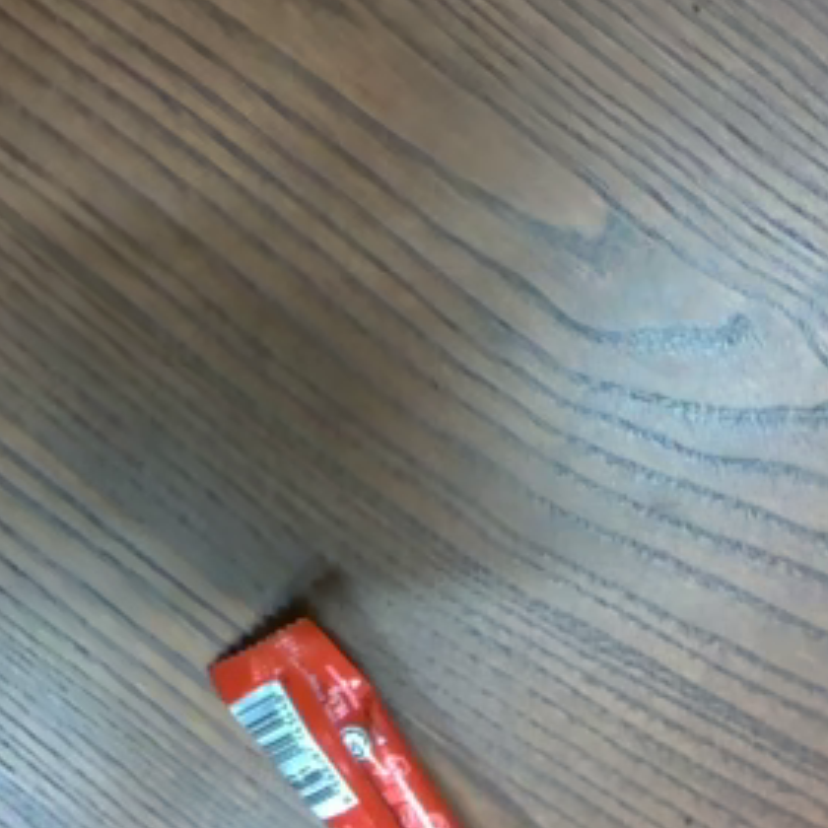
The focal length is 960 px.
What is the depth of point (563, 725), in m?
0.227
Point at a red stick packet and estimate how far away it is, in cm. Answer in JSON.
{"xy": [291, 684], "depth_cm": 21.7}
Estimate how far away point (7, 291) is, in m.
0.223
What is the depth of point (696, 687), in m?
0.225
